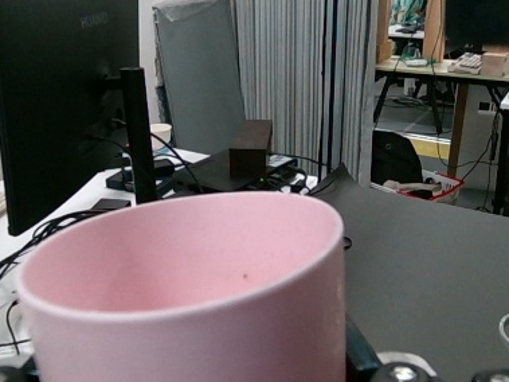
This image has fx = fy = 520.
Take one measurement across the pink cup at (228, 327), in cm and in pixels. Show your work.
Actual size ≈ 6.5 cm
Opposite edges: (32, 336), (347, 323)
Size in the image = √((347 - 32)² + (336 - 323)²) = 315 px
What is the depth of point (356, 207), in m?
1.112
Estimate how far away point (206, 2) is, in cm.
241.2
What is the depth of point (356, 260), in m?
0.910
